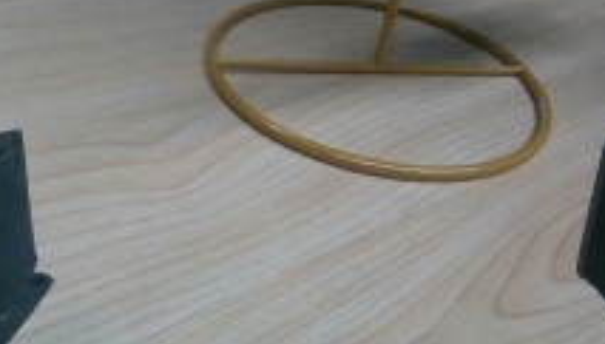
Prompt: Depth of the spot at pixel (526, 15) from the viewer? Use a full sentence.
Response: The z-distance from the camera to the spot at pixel (526, 15) is 38cm.

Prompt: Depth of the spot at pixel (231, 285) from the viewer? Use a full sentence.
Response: The z-distance from the camera to the spot at pixel (231, 285) is 18cm.

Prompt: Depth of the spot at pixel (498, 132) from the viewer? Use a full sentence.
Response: The z-distance from the camera to the spot at pixel (498, 132) is 27cm.

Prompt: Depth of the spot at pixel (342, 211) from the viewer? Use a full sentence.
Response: The z-distance from the camera to the spot at pixel (342, 211) is 21cm.

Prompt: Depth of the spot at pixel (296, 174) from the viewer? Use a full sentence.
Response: The z-distance from the camera to the spot at pixel (296, 174) is 22cm.

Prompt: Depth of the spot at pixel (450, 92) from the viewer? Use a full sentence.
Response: The z-distance from the camera to the spot at pixel (450, 92) is 29cm.

